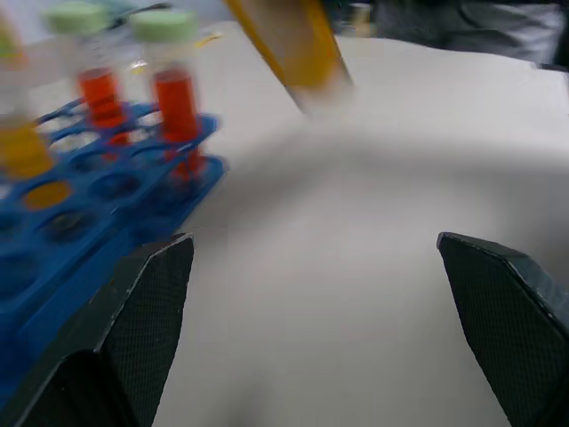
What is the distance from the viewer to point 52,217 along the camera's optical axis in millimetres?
185

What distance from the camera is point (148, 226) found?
224 mm

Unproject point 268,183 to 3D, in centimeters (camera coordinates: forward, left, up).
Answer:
(27.6, 1.2, 2.4)

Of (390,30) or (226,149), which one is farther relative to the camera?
(390,30)

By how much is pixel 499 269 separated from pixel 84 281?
0.179 meters

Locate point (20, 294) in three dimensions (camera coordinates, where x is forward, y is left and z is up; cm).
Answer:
(14.7, 11.2, -3.5)

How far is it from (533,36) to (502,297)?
1085 mm

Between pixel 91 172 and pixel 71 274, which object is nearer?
pixel 71 274

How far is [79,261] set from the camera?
171 mm

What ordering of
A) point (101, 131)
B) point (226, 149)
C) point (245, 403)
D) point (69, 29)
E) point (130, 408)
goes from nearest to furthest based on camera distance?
point (130, 408), point (245, 403), point (69, 29), point (101, 131), point (226, 149)

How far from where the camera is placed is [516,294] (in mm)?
67

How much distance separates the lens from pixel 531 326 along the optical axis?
0.063 meters

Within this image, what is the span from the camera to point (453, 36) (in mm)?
905

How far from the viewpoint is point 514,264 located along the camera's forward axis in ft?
0.230

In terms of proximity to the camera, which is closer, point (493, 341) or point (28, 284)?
point (493, 341)

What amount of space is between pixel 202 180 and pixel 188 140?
0.124 feet

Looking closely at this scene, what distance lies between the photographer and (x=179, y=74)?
0.739 feet

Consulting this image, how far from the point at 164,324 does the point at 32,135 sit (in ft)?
0.635

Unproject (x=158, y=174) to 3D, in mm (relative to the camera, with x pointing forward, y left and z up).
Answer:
(218, 78, 24)

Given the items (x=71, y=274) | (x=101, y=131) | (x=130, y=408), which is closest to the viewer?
(x=130, y=408)

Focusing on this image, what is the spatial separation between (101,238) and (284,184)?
138 millimetres

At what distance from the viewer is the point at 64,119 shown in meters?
0.278

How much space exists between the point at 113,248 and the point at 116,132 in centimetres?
11.1
